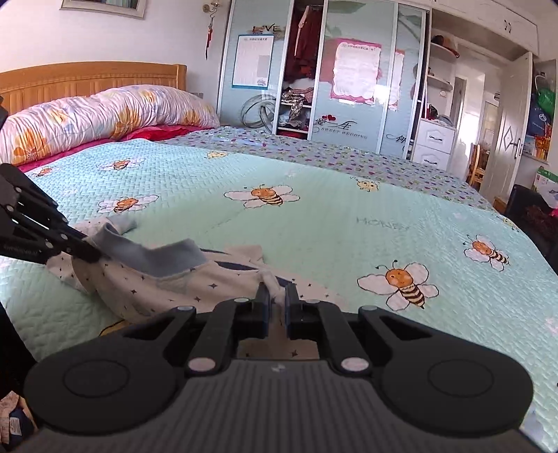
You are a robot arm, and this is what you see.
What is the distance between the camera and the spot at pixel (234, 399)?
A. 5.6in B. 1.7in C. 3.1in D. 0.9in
B.

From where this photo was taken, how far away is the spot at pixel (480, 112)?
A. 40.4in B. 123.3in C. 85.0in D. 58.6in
B.

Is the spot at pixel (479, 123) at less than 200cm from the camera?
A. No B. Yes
A.

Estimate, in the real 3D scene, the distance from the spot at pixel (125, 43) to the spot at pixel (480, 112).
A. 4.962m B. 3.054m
A.

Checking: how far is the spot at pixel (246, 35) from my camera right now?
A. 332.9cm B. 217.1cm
B.

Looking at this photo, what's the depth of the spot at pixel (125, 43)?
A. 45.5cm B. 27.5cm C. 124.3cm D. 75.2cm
C.

